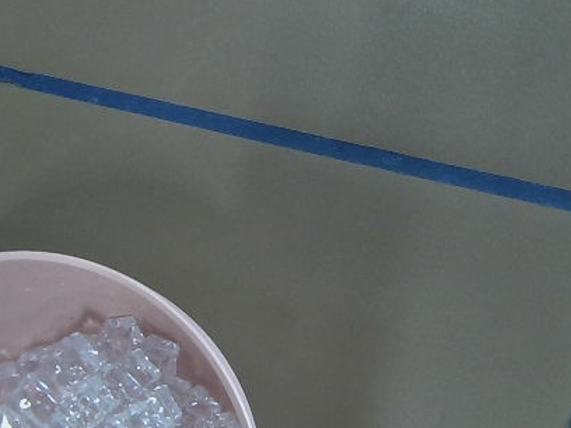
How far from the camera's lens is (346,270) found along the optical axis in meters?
0.341

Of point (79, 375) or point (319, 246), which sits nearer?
point (79, 375)

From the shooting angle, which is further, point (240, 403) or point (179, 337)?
point (179, 337)

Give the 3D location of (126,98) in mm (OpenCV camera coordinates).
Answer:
(-89, -65, 364)

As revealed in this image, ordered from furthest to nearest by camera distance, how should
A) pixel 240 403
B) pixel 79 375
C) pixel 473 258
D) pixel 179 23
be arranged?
pixel 179 23 → pixel 473 258 → pixel 79 375 → pixel 240 403

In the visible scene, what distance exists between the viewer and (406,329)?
33.4 cm

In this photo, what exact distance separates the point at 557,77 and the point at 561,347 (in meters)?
0.137

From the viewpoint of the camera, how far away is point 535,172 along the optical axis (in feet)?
1.087

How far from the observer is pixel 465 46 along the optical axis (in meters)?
0.341

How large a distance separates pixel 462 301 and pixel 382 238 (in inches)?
2.04

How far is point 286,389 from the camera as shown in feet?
1.115

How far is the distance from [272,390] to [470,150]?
0.536 ft

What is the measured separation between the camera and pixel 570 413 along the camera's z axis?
32.0 cm

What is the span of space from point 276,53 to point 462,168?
117mm

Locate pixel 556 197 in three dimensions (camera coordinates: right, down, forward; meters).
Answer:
(0.137, -0.008, 0.329)

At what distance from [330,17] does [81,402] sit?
0.234 m

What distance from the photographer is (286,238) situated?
34.6 cm

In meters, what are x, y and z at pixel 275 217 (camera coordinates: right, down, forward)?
(-0.006, 0.002, 0.348)

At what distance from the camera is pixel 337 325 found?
1.113 feet

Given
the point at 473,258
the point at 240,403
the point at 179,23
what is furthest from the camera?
the point at 179,23

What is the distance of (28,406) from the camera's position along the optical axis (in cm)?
30.9

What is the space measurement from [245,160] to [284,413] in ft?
0.450

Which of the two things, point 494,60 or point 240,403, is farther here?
point 494,60
